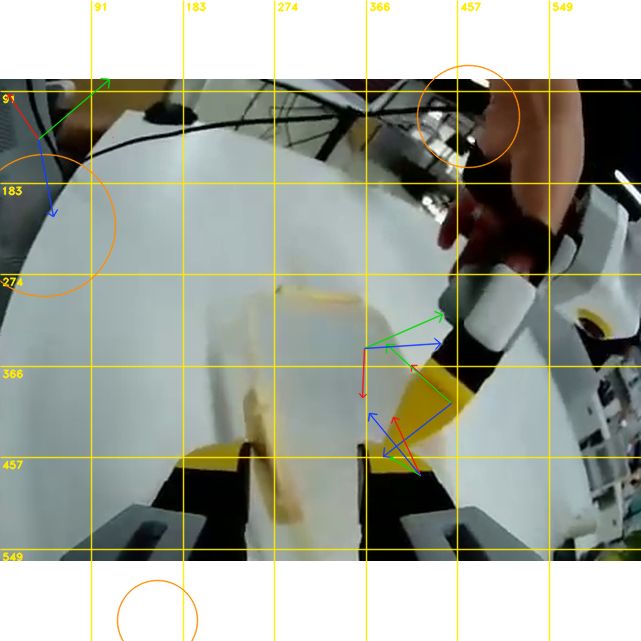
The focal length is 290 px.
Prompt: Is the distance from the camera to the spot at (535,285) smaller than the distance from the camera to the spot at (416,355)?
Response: yep

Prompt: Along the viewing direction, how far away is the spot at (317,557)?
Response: 5.7 inches

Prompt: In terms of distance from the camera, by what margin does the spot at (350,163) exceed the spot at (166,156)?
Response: 129.4 inches

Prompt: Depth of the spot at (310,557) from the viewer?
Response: 5.6 inches

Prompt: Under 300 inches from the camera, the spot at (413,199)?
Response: yep

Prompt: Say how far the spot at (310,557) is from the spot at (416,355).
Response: 9.8 inches

